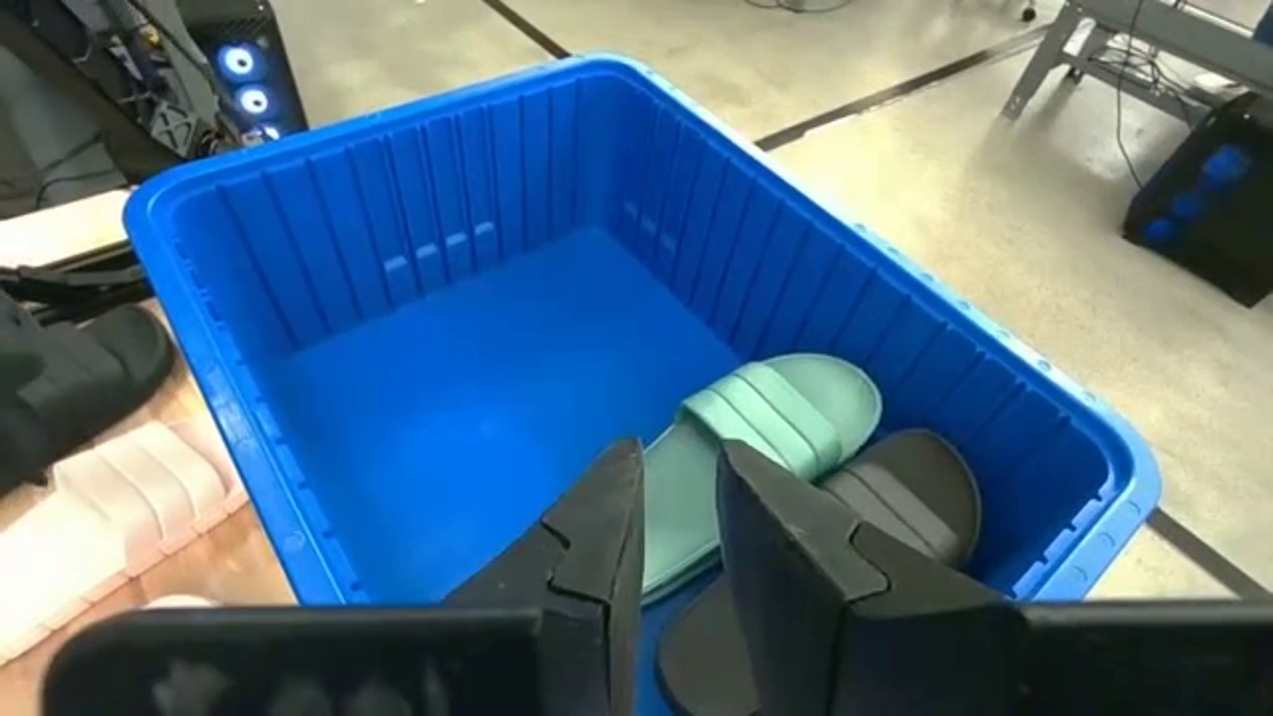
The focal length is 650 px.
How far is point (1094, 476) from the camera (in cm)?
39.8
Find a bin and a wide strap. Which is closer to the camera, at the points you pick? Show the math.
Bin: at (470, 271), depth ≈ 67.8 cm
Wide strap: at (748, 406), depth ≈ 46.1 cm
Depths: 46.1 < 67.8
Closer: wide strap
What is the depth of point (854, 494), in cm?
43.2
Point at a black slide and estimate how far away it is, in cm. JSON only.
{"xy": [908, 484], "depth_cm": 44.2}
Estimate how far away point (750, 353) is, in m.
0.633
